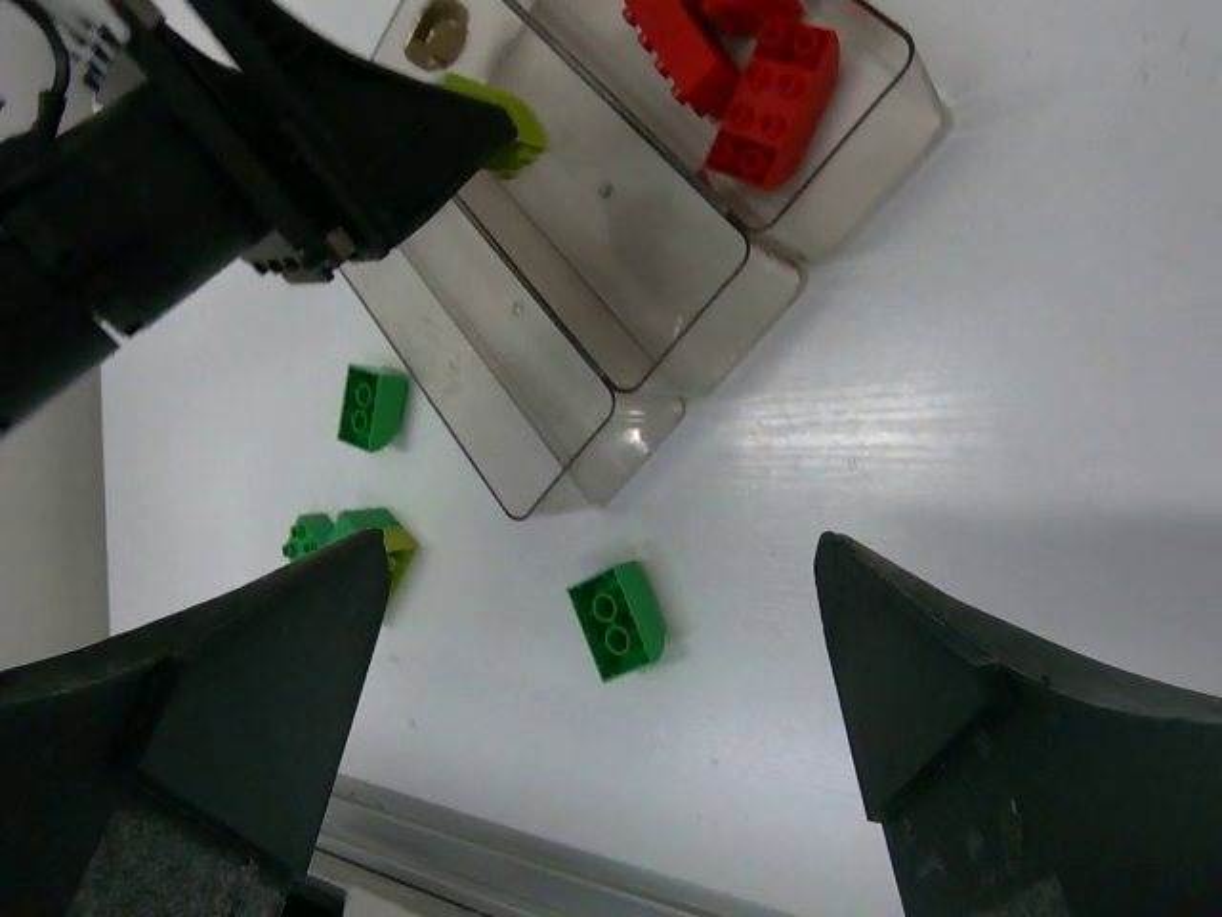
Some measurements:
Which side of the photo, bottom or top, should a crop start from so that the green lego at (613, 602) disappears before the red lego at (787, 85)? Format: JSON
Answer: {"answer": "bottom"}
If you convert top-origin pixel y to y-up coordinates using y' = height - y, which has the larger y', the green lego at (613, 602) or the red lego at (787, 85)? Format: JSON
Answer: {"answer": "the red lego"}
